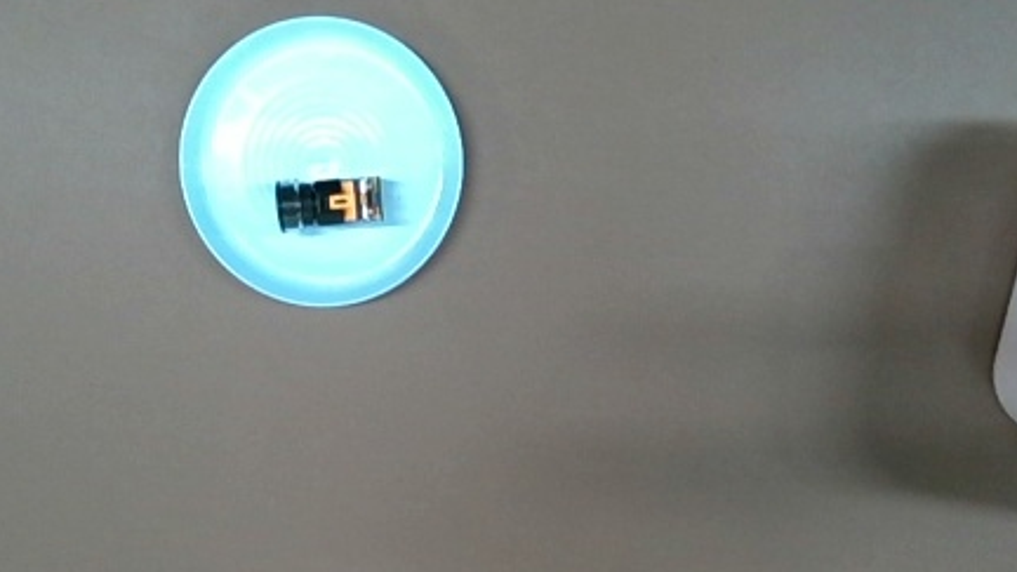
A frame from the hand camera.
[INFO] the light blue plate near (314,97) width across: 18.4 cm
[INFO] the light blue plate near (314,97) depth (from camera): 59.5 cm
